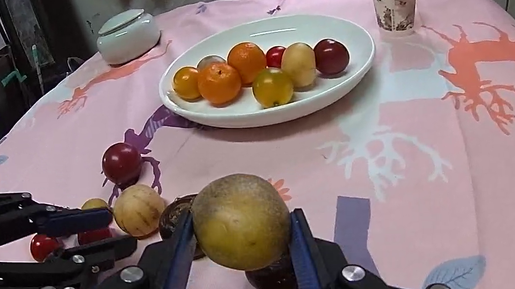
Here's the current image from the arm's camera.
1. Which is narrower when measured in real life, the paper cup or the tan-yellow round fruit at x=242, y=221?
the tan-yellow round fruit
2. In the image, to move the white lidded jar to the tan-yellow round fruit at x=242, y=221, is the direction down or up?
down
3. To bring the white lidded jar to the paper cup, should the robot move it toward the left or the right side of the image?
right
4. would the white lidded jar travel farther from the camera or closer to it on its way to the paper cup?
closer
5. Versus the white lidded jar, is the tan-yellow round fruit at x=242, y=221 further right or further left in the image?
right
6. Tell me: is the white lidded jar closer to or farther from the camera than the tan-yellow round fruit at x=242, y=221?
farther
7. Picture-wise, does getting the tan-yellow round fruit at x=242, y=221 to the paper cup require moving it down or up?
up
